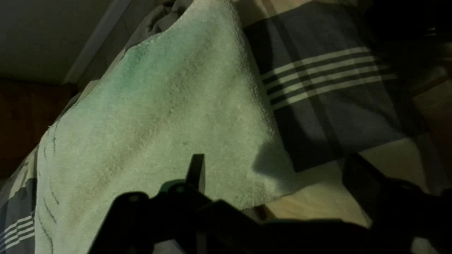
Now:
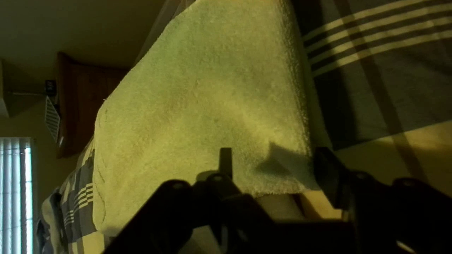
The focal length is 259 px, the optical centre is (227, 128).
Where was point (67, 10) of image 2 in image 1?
out of view
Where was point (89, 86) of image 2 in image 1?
[9, 104]
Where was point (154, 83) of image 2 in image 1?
[122, 113]
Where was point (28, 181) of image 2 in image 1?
out of view
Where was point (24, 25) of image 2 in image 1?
out of view
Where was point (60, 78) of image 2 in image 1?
out of view
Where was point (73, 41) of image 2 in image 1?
out of view
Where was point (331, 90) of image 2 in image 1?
[287, 122]
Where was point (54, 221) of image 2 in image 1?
out of view
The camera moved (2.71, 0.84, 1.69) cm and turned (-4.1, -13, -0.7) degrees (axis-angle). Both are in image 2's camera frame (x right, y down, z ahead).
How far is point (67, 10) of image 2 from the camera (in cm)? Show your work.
Same point in image 1: out of view, so can't triangulate
Depth by eye ≈ 158.0 cm
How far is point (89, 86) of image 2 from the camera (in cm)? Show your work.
Same point in image 1: (9, 104)
Lens distortion: small
With the camera's turn undone = (9, 104) rotated by (4.1, 13, 0.7) degrees = (94, 88)
Shift in x = 94 - 89 = 5 px, too small to triangulate
Depth by eye ≈ 192.7 cm
